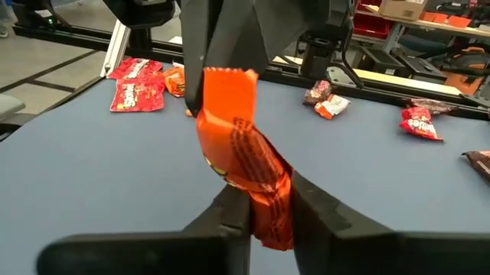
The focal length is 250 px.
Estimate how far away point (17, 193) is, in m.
0.223
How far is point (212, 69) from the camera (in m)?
0.072
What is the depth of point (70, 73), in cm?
207.1
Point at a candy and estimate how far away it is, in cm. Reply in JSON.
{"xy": [317, 94], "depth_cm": 42.5}
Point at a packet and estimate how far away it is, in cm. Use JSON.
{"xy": [138, 96], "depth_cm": 36.9}
